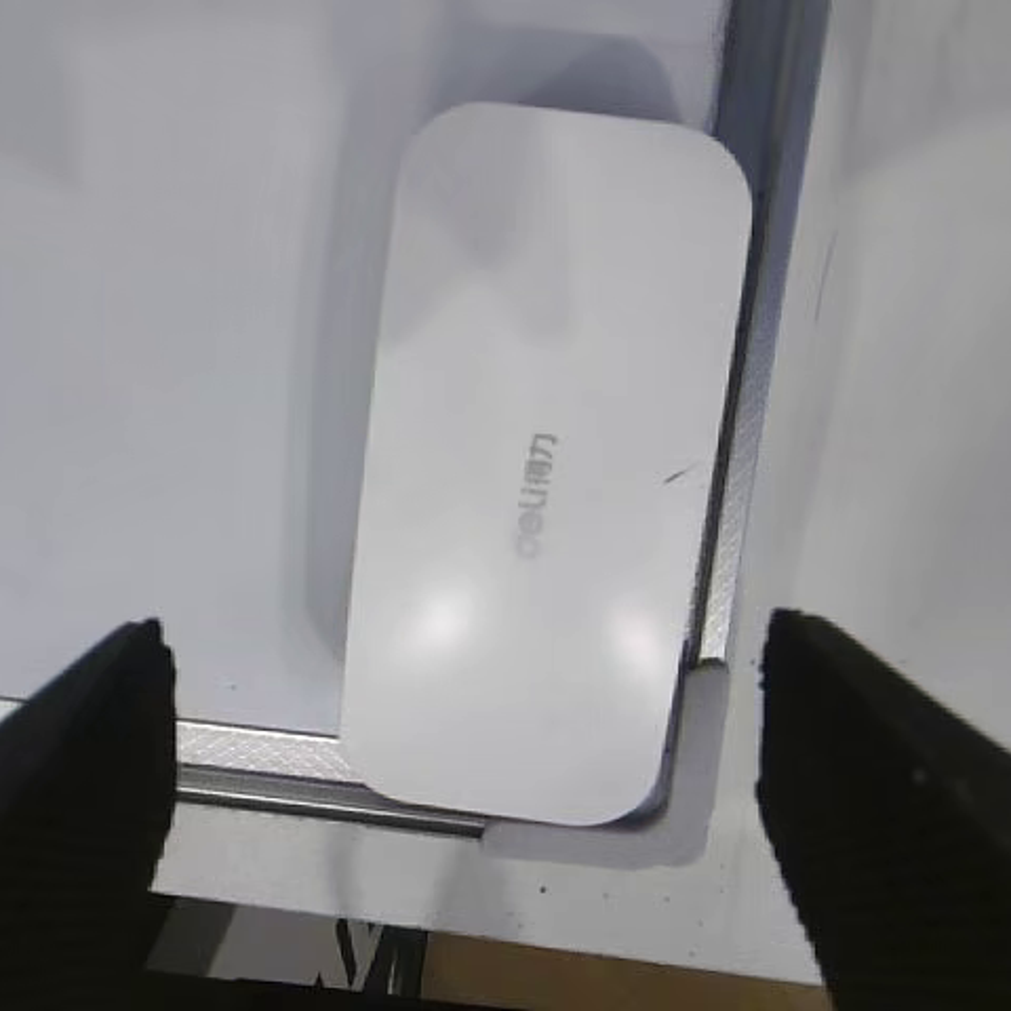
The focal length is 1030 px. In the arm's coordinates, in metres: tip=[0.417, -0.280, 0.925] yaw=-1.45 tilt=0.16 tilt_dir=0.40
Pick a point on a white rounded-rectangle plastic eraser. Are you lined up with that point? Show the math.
White rounded-rectangle plastic eraser: at (536, 466)
Where the gripper would land: (472, 515)
Error right in the picture ≈ 0.011 m
Error up in the picture ≈ 0.009 m
Picture right, in the arm's axes = (cos(yaw), sin(yaw)) = (cos(-1.45), sin(-1.45)) = (0.121, -0.993)
Picture up, in the arm's axes = (-sin(yaw), cos(yaw)) = (0.993, 0.121)
Move = error right × picture right + error up × picture up = 0.011 × (0.121, -0.993) + 0.009 × (0.993, 0.121) = (0.010, -0.010) m
Target = tip + move = (0.417, -0.280) + (0.010, -0.010) = (0.427, -0.290) m
Distance to move = √(0.010² + (-0.010)²) = 0.014 m
Lined up (within 0.02 m)? 0.014 < 0.02, so yes
